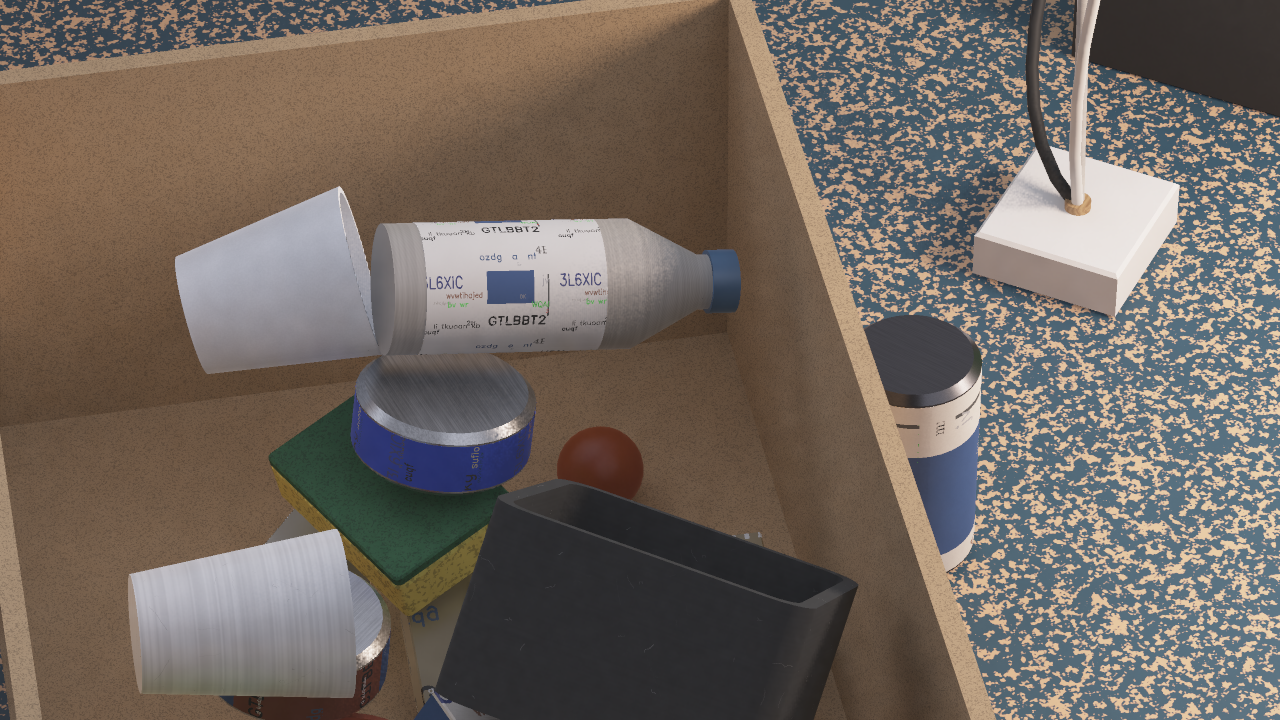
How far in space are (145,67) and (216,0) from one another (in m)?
0.41

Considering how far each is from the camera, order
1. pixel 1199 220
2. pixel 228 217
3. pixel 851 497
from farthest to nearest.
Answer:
pixel 1199 220 → pixel 228 217 → pixel 851 497

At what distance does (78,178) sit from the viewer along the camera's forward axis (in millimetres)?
2548

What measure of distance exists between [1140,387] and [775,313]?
0.23 m

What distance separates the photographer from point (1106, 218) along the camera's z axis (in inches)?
107.04

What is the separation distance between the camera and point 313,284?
2431 millimetres

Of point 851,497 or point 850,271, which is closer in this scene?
point 851,497

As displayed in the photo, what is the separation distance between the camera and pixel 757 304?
2.58 meters

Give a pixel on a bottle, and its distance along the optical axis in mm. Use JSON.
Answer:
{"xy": [537, 285], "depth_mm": 2423}

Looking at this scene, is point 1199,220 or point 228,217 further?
point 1199,220

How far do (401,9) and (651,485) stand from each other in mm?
417

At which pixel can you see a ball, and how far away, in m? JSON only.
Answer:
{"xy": [602, 461], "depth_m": 2.563}

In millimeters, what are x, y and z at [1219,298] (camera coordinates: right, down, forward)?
(300, -32, 2715)

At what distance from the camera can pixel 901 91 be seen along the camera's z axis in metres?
2.85

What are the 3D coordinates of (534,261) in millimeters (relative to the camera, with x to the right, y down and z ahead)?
(-49, -46, 2425)

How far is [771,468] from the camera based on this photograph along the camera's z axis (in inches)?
102.68

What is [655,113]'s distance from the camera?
258.9 cm

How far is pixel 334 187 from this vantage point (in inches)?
101.64

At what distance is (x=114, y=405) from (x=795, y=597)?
1.566ft
